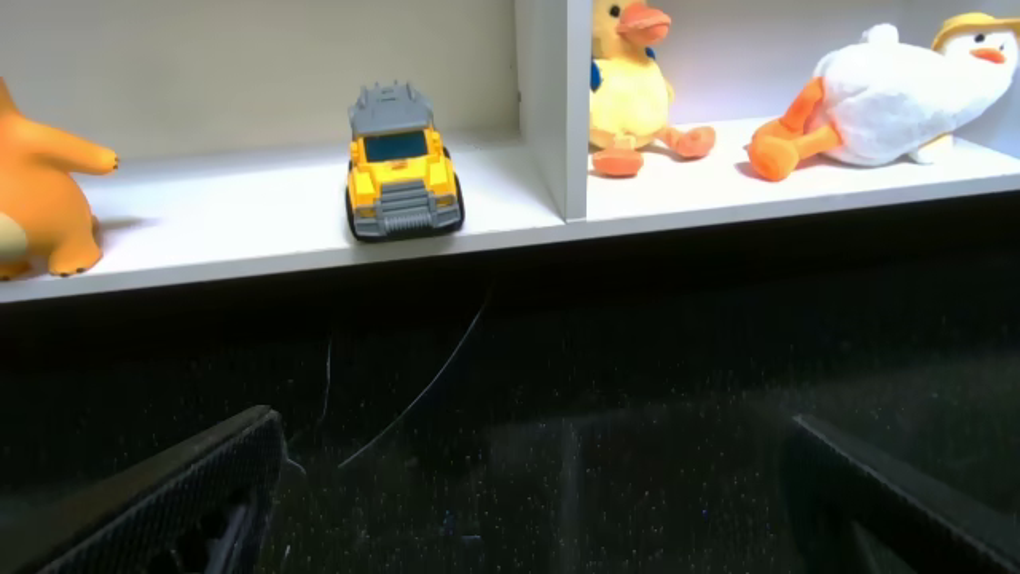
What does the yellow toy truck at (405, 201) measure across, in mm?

54 millimeters.

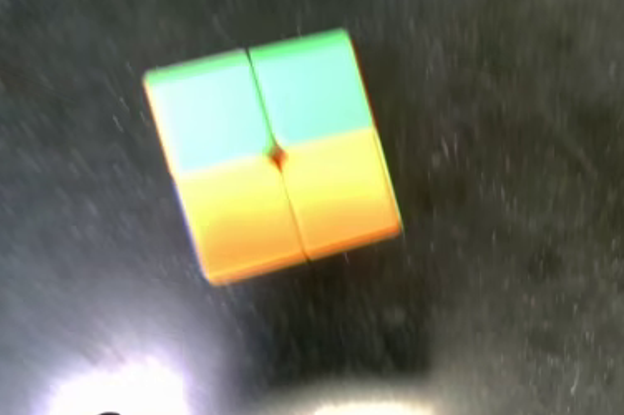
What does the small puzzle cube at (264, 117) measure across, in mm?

49 millimeters.

